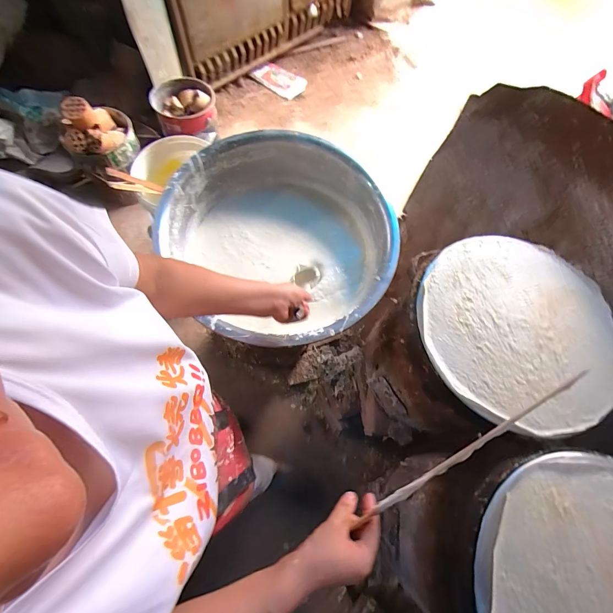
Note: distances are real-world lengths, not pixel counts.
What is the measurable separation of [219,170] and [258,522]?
3.639ft

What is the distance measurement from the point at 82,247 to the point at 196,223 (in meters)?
0.67

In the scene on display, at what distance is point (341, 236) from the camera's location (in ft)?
2.90

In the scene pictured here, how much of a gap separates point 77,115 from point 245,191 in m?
1.24

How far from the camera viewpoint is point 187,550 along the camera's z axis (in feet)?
0.89

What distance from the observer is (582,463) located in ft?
1.65

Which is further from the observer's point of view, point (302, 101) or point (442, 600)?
point (302, 101)

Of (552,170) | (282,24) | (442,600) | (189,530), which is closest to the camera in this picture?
(189,530)

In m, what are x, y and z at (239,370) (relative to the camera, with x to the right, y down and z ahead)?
(-0.302, 0.287, 1.456)

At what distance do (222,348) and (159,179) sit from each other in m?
0.72

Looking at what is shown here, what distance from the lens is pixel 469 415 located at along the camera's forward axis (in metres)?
0.54

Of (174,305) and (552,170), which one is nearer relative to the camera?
(174,305)

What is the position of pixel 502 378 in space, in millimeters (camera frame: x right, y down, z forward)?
(330, 121, 542)

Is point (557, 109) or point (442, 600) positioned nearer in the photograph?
point (442, 600)

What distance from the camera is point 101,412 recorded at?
228mm

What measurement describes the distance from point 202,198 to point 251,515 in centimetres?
103.0

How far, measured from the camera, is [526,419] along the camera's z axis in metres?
0.53

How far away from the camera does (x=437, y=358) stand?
549mm

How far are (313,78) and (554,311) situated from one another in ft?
7.82

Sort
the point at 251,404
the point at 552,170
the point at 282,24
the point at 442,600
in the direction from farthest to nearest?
the point at 282,24 → the point at 251,404 → the point at 552,170 → the point at 442,600

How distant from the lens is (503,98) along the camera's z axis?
0.72 meters

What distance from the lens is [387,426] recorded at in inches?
35.12

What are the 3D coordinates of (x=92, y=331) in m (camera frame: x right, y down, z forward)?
(-0.160, 0.019, 0.241)
